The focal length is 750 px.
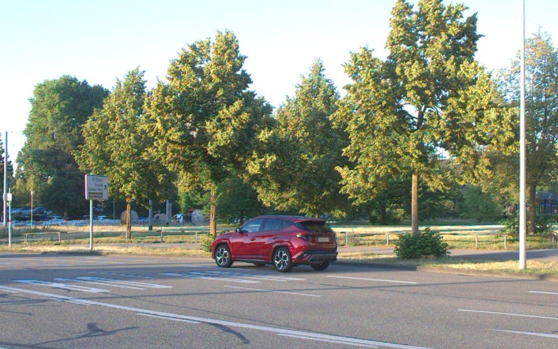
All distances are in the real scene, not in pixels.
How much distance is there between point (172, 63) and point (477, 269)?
17.4 m

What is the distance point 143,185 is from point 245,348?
3682cm

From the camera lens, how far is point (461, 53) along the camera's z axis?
28.3m

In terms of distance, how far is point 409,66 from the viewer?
2525cm

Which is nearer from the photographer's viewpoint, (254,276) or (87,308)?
(87,308)

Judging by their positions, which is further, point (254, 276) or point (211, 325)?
point (254, 276)

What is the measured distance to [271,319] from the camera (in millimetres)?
11297

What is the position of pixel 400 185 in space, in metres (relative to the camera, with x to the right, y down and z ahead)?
(10.47, 0.88, 64.63)

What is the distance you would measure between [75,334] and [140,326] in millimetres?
1129

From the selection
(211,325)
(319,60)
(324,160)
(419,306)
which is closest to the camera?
(211,325)

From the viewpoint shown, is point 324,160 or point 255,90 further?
point 324,160

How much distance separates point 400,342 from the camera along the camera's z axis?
9.36 meters

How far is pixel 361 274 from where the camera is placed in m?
21.2

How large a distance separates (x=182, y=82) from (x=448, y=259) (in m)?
13.6

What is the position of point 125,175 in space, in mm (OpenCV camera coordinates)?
(-9120, 65, 44471)

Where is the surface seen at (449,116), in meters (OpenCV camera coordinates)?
(5.72, -1.86, 25.34)

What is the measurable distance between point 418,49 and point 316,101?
12523mm

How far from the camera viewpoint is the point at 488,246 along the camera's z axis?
32283mm

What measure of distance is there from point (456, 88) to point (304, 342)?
18.1 meters

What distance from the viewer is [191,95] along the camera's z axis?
106 feet

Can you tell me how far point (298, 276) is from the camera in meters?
20.2

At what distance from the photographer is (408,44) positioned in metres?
26.5

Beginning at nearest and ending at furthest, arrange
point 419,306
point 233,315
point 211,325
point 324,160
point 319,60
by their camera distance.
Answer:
point 211,325 → point 233,315 → point 419,306 → point 324,160 → point 319,60
